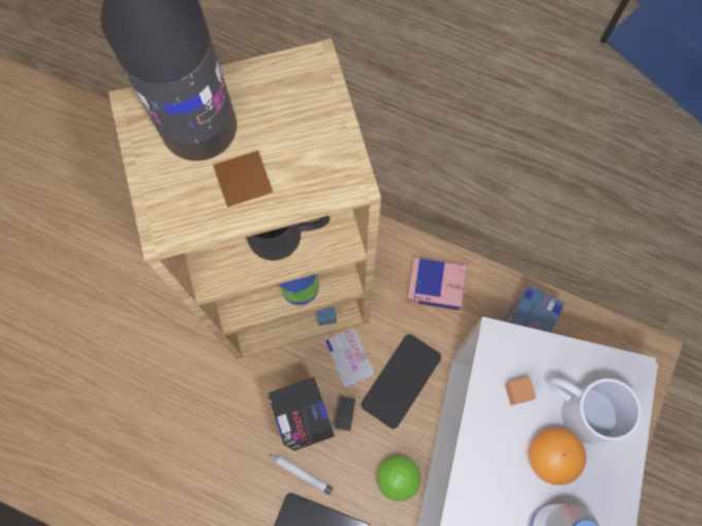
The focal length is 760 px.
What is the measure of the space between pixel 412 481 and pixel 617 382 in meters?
0.413

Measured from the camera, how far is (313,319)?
129.4 cm

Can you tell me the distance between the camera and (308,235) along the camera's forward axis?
3.050 feet

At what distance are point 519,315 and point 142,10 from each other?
794 mm

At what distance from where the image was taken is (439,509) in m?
1.206

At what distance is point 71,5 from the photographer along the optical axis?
2310 mm

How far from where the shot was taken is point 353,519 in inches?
47.51

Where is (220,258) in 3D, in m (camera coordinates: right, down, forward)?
(-0.157, -0.006, 0.922)

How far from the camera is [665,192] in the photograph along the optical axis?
2136 mm

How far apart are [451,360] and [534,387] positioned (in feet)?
1.064

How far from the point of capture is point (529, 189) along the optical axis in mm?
2140

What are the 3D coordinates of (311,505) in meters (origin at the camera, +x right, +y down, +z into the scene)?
(-0.062, 0.386, 1.213)

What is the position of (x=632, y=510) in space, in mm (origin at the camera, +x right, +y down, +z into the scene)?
(342, 301, 921)

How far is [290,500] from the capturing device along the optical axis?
1215 mm

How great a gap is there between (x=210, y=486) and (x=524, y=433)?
21.46 inches

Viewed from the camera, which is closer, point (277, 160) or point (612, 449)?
point (277, 160)

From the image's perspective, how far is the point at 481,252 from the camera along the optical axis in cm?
208.9

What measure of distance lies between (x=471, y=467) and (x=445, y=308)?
1.347 ft

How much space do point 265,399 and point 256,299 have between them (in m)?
0.238

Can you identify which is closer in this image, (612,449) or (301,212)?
(301,212)
